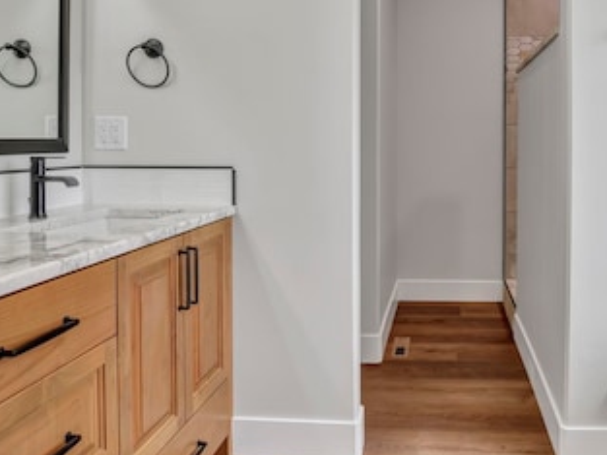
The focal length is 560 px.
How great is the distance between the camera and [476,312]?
11.3 feet

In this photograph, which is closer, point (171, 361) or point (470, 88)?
point (171, 361)

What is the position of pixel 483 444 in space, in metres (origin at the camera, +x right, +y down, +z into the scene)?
(0.65, 0.77, 2.00)

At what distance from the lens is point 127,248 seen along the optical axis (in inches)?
53.4

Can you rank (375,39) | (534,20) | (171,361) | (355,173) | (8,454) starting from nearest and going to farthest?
(8,454), (171,361), (355,173), (375,39), (534,20)

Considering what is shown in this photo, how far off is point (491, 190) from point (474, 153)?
0.90 feet

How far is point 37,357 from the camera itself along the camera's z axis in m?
1.11

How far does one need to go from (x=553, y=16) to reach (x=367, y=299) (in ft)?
7.33

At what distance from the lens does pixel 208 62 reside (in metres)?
1.95

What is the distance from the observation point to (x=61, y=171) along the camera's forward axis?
6.58 ft

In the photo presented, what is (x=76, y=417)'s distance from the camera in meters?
1.24

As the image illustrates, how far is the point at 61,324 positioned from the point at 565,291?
1.45 meters

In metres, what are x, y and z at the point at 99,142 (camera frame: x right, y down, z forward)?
(-0.67, -0.30, 2.09)

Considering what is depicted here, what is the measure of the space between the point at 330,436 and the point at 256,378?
32cm

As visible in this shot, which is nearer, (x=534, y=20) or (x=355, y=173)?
(x=355, y=173)

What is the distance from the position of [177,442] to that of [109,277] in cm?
59

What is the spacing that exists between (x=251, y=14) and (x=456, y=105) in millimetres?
2034

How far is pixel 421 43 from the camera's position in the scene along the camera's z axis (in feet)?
11.6

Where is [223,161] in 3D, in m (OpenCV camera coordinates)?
(-0.25, -0.23, 1.99)

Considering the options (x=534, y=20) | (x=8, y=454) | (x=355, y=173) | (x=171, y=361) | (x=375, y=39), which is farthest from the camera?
(x=534, y=20)

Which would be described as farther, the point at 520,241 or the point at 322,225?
the point at 520,241

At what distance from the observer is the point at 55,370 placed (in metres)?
1.16

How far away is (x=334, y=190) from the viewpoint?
1.91m
